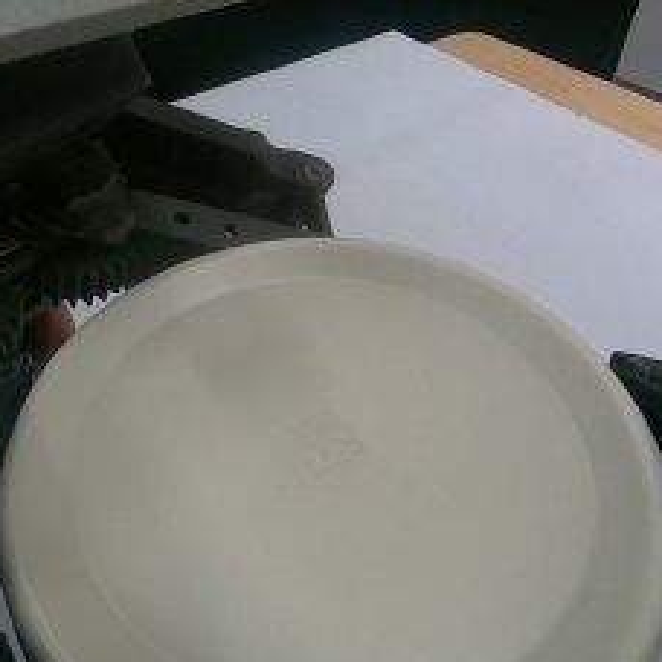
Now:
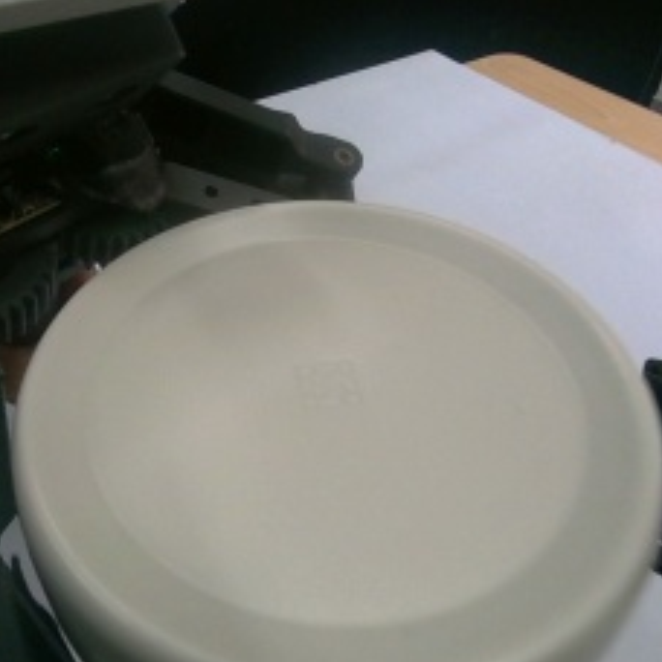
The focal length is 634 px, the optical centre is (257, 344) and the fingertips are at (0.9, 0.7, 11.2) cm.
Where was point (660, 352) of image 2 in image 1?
[628, 338]
